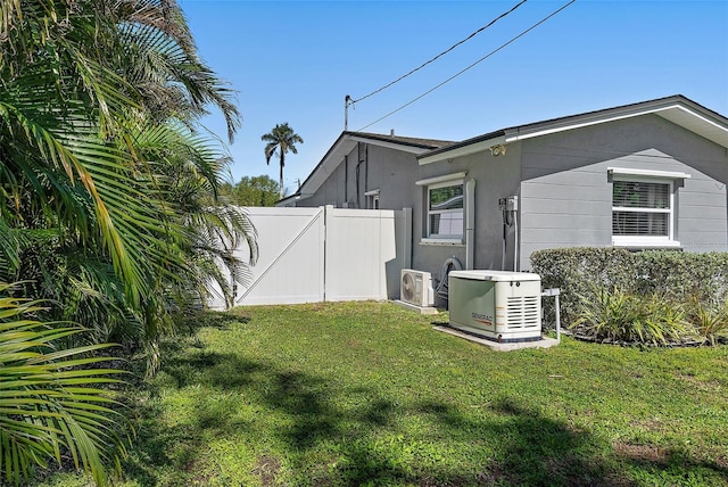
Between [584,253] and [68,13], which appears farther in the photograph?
[584,253]

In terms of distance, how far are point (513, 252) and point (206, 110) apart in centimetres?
512

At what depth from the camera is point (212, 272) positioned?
6664 mm

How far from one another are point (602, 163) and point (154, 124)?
732 cm

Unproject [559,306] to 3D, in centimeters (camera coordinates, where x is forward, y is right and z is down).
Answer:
(682, 273, 88)

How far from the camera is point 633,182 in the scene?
885 centimetres

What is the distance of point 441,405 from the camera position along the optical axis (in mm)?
4082

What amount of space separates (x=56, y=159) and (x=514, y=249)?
22.8ft

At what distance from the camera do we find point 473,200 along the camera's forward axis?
891cm

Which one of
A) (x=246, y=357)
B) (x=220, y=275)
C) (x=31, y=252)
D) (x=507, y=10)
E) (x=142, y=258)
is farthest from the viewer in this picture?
(x=507, y=10)

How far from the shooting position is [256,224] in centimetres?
954

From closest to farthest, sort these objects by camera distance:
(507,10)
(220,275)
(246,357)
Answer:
(246,357) → (220,275) → (507,10)

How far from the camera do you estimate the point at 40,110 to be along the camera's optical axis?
2.22m

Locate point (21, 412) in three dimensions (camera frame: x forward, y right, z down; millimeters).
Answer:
(1486, -1044, 514)

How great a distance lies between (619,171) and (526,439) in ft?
21.7

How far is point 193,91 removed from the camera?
5918 millimetres

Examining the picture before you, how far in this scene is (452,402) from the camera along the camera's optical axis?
417 cm

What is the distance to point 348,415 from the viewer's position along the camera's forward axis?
151 inches

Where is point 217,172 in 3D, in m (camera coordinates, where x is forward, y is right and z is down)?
(5.34, -1.60, -0.78)

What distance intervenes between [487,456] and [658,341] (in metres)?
4.36

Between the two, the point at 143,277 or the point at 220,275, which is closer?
the point at 143,277

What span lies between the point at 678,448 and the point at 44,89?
4344 mm

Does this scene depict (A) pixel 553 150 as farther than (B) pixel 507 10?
No
